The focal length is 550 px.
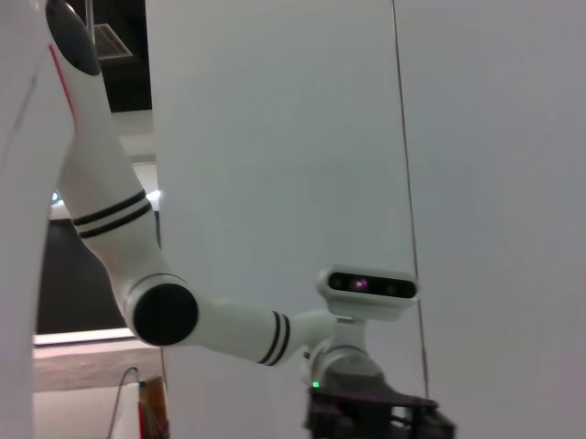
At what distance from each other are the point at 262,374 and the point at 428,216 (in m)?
0.354

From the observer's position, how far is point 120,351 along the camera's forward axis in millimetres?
3417

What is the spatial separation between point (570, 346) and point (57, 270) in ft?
12.050

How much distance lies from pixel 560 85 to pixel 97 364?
3048 millimetres

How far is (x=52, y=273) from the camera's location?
3.855m

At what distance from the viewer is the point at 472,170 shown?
86.7 centimetres

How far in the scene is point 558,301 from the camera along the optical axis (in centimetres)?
83.0

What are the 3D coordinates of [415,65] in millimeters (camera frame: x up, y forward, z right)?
(250, 893, 186)

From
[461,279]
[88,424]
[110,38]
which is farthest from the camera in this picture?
[110,38]

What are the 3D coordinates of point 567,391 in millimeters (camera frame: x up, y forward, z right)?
(-249, 814, 390)

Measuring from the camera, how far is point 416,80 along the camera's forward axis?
891 millimetres

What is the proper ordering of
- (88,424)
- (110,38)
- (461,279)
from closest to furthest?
(461,279)
(88,424)
(110,38)

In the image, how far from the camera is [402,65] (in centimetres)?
89.5

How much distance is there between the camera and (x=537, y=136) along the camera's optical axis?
2.830 ft

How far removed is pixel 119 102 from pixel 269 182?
3464 mm

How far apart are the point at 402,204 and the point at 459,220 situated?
3.53 inches

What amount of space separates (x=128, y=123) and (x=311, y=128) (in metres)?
3.399

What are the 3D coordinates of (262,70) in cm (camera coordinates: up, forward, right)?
(25.0, 92.0, -6.1)

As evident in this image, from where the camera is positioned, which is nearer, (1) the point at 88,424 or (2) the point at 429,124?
(2) the point at 429,124

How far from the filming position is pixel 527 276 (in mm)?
839

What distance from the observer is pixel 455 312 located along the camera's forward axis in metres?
0.841

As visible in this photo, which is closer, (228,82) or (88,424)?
(228,82)

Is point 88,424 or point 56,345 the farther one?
point 56,345
